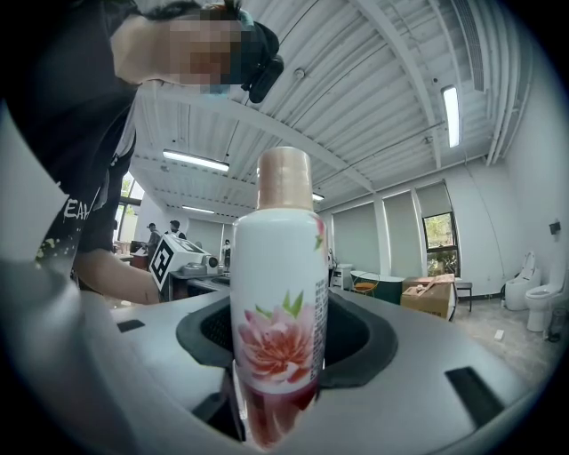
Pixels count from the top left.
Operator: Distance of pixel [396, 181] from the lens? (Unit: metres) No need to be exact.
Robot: 2.7 m.
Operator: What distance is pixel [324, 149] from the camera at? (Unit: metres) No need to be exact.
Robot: 2.2 m.
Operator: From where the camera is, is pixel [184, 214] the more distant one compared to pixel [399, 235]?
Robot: Yes.
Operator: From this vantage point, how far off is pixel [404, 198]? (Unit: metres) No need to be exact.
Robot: 2.8 m.
